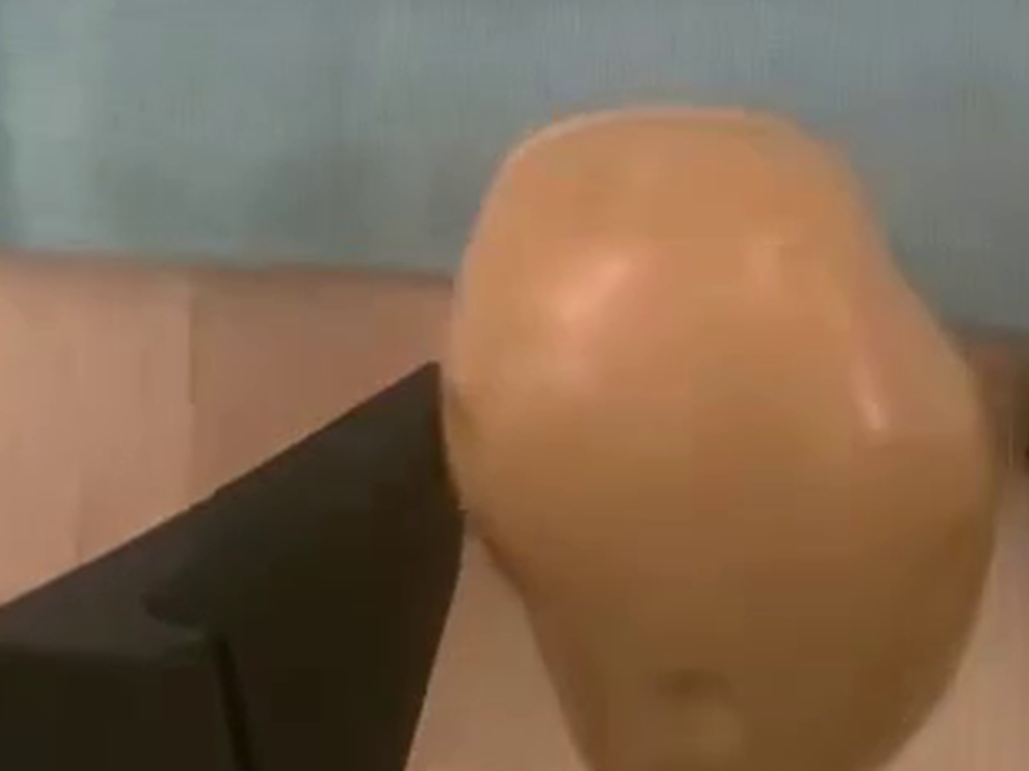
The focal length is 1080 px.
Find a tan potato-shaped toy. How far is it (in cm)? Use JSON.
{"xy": [716, 451], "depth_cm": 8.7}
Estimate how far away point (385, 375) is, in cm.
11.3
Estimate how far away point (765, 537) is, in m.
0.088
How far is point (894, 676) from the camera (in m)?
0.093
